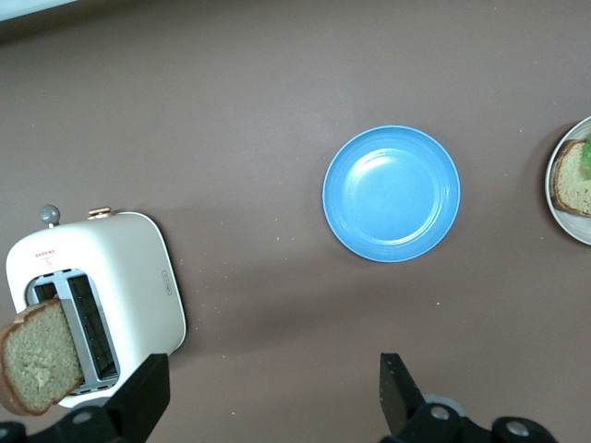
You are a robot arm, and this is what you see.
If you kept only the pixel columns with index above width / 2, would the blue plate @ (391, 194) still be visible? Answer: yes
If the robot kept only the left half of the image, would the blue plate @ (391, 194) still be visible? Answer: no
